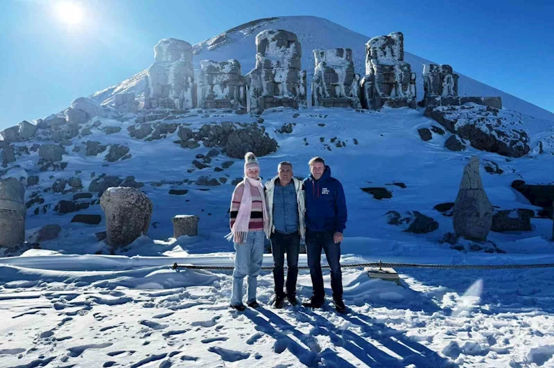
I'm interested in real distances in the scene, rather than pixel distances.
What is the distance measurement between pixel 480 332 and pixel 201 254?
4.83 meters

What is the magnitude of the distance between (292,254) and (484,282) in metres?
2.68

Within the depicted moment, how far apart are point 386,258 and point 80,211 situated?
10.2m

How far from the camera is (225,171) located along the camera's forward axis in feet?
52.3

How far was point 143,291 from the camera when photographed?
4508 mm

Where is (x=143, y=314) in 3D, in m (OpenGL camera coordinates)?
(-1.30, -1.28, -3.68)

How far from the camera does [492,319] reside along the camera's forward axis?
3.47 metres

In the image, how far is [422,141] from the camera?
19.7 meters

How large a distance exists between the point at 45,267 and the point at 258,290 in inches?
125

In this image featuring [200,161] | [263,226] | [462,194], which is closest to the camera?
[263,226]

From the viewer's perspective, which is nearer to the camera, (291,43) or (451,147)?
(451,147)

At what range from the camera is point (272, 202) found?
4.00m

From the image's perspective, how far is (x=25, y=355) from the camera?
2.81 meters

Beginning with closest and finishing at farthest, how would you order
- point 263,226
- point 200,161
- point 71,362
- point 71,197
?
1. point 71,362
2. point 263,226
3. point 71,197
4. point 200,161

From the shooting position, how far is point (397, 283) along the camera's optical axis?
4.59m

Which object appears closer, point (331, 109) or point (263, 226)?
point (263, 226)

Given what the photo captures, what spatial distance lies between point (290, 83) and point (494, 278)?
65.6ft

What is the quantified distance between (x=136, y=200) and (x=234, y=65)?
1689 centimetres

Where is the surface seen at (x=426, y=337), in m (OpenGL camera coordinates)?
(1.23, -1.27, -3.12)

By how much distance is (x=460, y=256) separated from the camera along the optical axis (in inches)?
254

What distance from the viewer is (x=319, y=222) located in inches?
151

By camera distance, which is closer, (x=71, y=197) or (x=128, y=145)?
(x=71, y=197)

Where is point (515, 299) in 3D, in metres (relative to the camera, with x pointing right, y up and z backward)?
(2.60, -1.26, -4.11)
